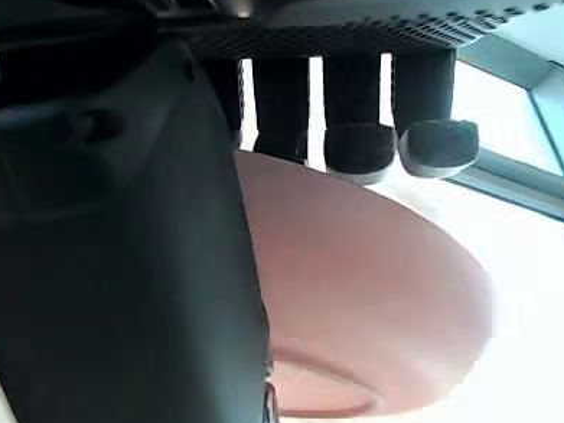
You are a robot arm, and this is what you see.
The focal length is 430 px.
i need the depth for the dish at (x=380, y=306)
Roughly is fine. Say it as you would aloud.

Nine centimetres

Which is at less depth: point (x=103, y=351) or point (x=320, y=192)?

Point (x=103, y=351)

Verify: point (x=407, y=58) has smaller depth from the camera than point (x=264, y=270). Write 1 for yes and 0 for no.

0

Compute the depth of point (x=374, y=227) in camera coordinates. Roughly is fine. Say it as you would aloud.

Nine centimetres

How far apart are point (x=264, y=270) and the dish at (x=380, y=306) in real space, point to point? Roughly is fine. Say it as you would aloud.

Three centimetres

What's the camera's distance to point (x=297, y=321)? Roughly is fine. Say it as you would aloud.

Nine centimetres

